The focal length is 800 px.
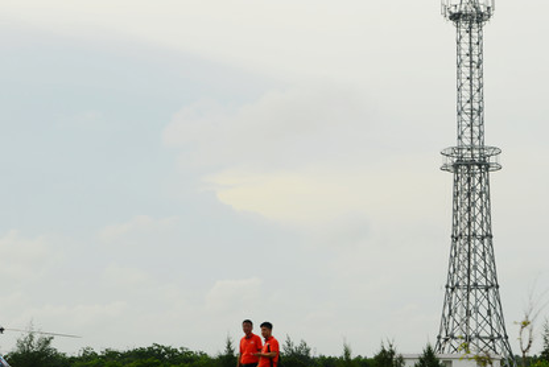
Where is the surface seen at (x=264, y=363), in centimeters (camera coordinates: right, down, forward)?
(-16, 280, 1257)

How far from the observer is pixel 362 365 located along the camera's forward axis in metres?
43.2

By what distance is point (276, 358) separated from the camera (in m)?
12.7

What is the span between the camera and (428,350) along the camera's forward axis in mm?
36410

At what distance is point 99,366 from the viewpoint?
45.9 m

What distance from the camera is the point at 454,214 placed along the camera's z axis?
42572 mm

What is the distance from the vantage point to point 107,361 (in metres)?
48.0

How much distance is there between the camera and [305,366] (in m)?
44.6

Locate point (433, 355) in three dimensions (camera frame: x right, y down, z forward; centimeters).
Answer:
(702, 762, 3624)

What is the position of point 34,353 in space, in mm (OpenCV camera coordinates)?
(-11263, 7967, 37348)

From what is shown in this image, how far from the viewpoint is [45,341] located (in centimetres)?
3850

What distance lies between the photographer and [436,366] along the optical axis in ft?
118
